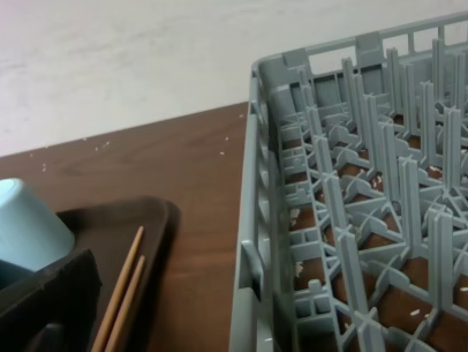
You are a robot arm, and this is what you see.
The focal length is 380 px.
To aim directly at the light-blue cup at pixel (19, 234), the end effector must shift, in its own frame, down.
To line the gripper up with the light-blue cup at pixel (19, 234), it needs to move 9.9 inches to the left.
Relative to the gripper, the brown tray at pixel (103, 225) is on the left.
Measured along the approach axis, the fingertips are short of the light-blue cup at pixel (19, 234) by 8.0 inches.
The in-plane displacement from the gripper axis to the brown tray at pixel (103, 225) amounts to 8.1 inches to the left and 7.0 inches down.
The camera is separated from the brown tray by 15.9 inches.
